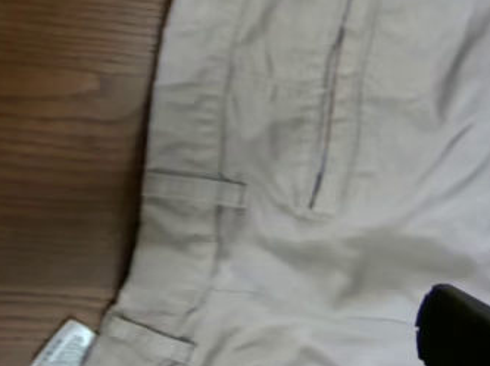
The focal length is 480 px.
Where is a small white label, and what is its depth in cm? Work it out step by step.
Location: (58, 360)
Edges: (48, 342), (82, 363)
Size in the image = √((82 − 48)² + (363 − 342)²) = 40 px
Physical size ≈ 2.4 cm
Distance = focal length × physical size / size in the image = 480 × 2.4 / 40 = 28.8 cm
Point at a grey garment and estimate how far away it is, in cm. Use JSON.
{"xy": [408, 100], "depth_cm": 29.1}
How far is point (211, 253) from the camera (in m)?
0.284
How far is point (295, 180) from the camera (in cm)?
28.6
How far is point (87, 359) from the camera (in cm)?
28.1
